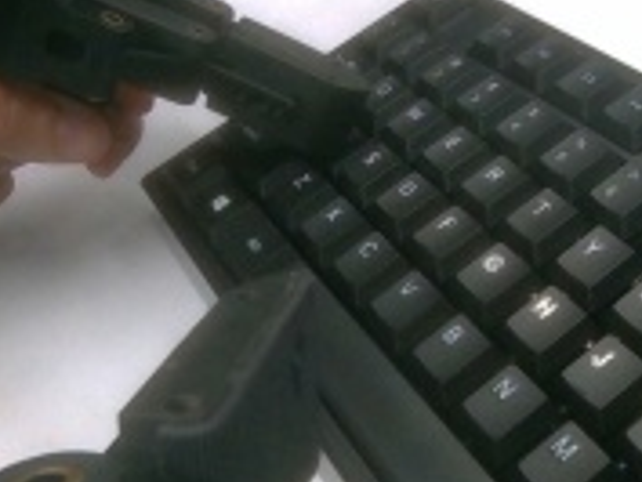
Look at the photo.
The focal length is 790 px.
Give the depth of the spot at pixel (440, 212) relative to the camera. ~0.203 m
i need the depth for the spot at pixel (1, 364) ~0.253 m
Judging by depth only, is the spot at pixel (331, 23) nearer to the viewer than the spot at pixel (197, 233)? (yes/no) no
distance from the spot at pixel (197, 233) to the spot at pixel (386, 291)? ~0.072 m
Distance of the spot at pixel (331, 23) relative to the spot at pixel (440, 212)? ~0.142 m
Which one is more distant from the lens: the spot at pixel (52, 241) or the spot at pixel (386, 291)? the spot at pixel (52, 241)
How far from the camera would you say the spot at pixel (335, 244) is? ~0.208 m
